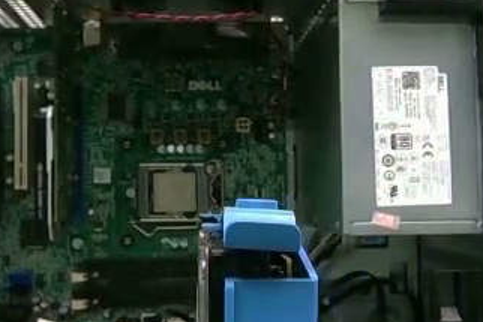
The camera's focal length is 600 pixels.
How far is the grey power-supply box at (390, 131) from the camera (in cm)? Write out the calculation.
Actual size ≈ 12.1 cm
Endpoints: (390, 17), (390, 234)
Apparent size = 234 - 17 = 217 px
Depth = focal length × actual size / apparent size = 600 × 12.1 / 217 = 33.5 cm
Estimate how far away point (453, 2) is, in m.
0.323
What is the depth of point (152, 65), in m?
0.465
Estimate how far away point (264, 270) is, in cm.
13.3
